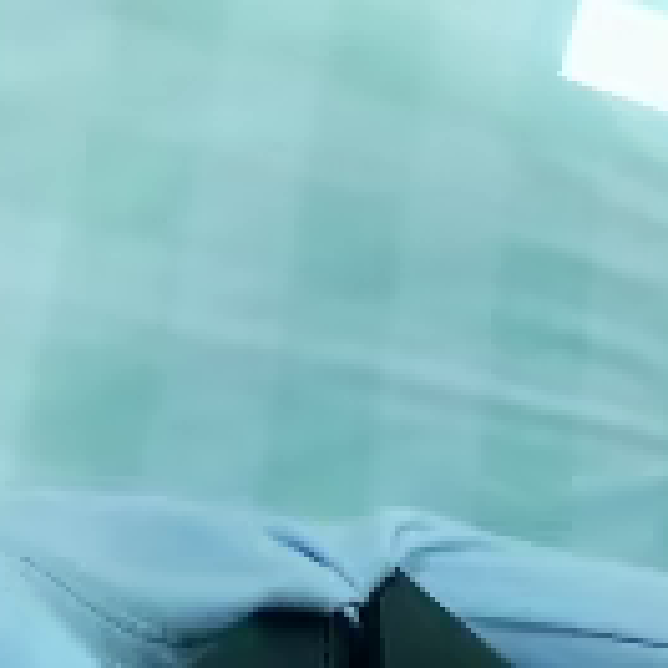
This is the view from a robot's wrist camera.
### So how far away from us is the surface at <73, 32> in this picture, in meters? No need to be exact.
It's 0.43 m away.

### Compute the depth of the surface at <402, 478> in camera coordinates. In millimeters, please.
Approximately 425 mm.

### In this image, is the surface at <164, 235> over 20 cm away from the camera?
Yep.

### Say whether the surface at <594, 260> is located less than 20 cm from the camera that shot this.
Nope.

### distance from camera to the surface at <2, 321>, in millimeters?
That's 401 mm.

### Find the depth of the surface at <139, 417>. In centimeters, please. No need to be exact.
The depth is 40 cm.

